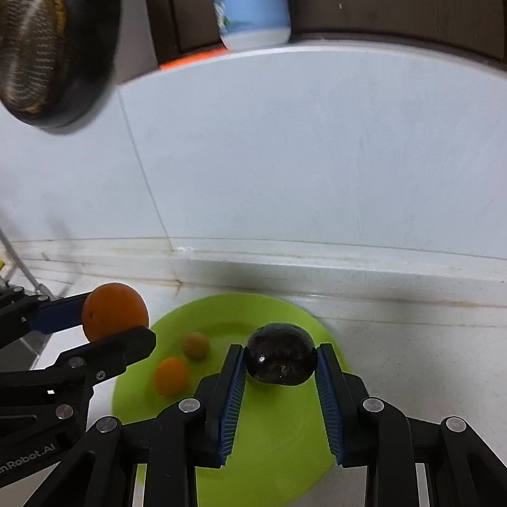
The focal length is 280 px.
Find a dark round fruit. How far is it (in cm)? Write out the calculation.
Position in the image: (280, 350)
Endpoints: (246, 350), (316, 357)
Apparent span = √((316 - 246)² + (357 - 350)²) = 70 px
True span ≈ 2.9 cm
Depth = focal length × true span / apparent span = 280 × 2.9 / 70 = 11.6 cm
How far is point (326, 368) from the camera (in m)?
0.098
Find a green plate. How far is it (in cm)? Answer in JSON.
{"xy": [280, 456], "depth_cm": 18.7}
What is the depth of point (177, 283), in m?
0.345
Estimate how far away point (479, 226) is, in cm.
22.1
